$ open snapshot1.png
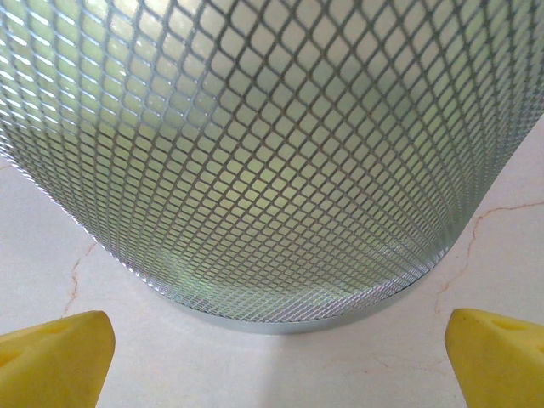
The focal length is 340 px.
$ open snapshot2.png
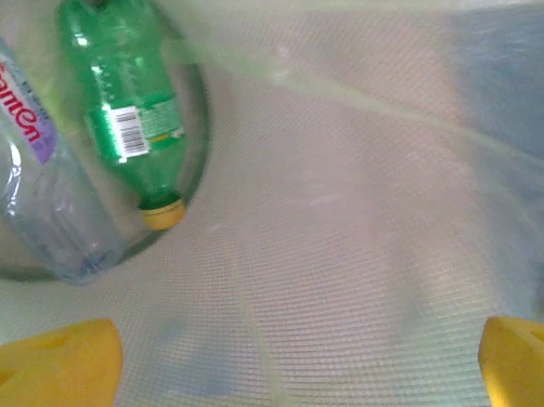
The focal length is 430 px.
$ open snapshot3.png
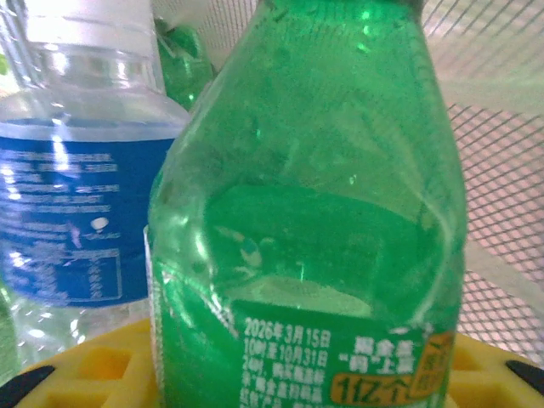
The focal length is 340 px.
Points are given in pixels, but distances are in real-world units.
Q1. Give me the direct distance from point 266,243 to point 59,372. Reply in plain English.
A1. 4.5 cm

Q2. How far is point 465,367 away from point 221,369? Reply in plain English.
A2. My estimate is 4.8 cm.

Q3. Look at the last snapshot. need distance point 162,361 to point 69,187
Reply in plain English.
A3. About 5.3 cm, straight-line.

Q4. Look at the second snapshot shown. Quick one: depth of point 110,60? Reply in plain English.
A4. The camera is 26.4 cm from point 110,60.

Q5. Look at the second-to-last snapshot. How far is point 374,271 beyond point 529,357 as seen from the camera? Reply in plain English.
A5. Close to 13.9 cm.

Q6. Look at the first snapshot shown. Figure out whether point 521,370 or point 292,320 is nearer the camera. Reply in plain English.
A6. That would be point 521,370.

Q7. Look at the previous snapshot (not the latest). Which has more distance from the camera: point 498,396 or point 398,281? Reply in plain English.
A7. The more distant is point 398,281.

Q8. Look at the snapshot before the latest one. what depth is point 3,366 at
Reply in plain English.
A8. The depth is 7.5 cm.

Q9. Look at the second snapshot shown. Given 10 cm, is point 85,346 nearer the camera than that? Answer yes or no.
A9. Yes

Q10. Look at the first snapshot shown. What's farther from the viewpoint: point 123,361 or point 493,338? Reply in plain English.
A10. Probably point 123,361.

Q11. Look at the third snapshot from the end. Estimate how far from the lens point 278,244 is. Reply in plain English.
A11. Roughly 9.1 cm from the viewpoint.

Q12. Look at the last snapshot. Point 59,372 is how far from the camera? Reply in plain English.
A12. Approximately 6.2 cm.

